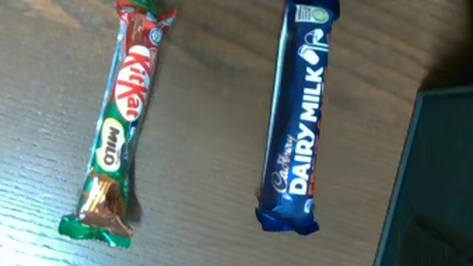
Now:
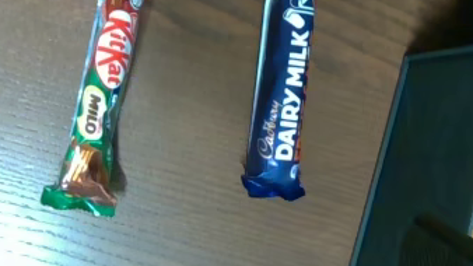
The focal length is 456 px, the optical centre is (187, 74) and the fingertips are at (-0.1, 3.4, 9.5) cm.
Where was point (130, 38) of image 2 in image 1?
[149, 72]
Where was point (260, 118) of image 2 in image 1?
[275, 152]
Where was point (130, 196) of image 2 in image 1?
[146, 227]
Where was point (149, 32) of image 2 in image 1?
[166, 66]
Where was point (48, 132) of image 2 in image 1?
[66, 161]
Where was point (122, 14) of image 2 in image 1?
[141, 49]
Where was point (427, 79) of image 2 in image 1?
[441, 115]
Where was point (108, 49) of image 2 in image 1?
[127, 83]
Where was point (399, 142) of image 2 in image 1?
[413, 178]
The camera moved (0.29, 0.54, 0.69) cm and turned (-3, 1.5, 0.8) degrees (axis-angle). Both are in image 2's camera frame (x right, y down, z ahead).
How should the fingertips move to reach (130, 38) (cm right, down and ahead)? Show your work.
Same point in image 1: (149, 72)
Lens distortion: small
Without the rotation = (149, 72) rotated by (3, -1.5, -0.8) degrees = (137, 49)
Parallax in y = 49 - 38 = 11 px
Pixels from centre = 49 - 74 = -25 px
Depth = (focal length · move down - pixels from centre · move ahead) / parallax = (456 · 0.54 - (-25) · 0.69) / 11 = (246.24 - (-17.25)) / 11 = 263.49 / 11 = 24.0 cm
Right of the camera = (x - centre x) · depth / focal length = (130 - 187) · 24.0 / 456 = -3.0 cm
Down from the camera = (y - centre y) · depth / focal length = (38 - 74) · 24.0 / 456 = -1.9 cm
Offset = (right, down, depth) - fingertips = (-3.0, -1.9, 24.0) - (-0.1, 3.4, 9.5) = (-2.9, -5.3, 14.5) cm
Is that point where the fingertips would close? no
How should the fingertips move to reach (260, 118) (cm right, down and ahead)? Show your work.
Same point in image 1: (275, 152)
Lens distortion: small
Without the rotation = (275, 152) rotated by (3, -1.5, -0.8) degrees = (263, 126)
Parallax in y = 126 - 118 = 8 px, too small to triangulate
Estimated depth ≈ 26.1 cm
Right of the camera = (x - centre x) · depth / focal length = (260 - 187) · 26.1 / 456 = 4.2 cm
Down from the camera = (y - centre y) · depth / focal length = (118 - 74) · 26.1 / 456 = 2.5 cm
Offset = (right, down, depth) - fingertips = (4.2, 2.5, 26.1) - (-0.1, 3.4, 9.5) = (4.3, -0.9, 16.6) cm
Is that point where the fingertips would close? no
